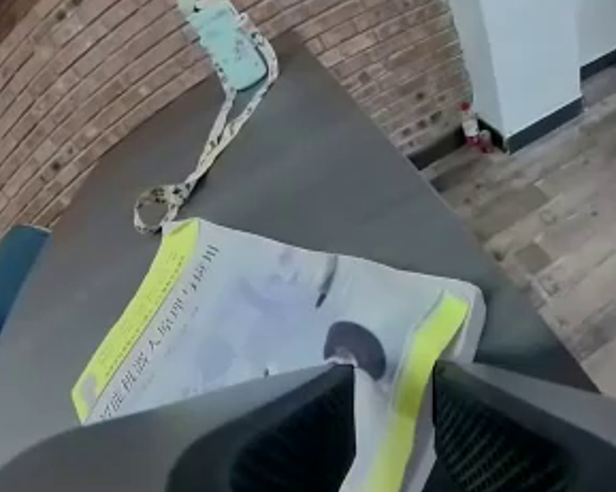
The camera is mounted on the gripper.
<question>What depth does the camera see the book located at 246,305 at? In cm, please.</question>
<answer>22.0 centimeters</answer>
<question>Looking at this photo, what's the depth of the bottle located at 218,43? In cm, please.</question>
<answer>60.7 centimeters</answer>
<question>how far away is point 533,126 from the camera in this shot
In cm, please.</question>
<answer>112.3 centimeters</answer>
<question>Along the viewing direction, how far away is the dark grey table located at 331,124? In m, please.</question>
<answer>0.347 meters</answer>
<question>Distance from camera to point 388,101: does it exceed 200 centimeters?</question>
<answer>no</answer>
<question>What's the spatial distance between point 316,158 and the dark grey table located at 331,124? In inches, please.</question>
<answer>2.3 inches</answer>
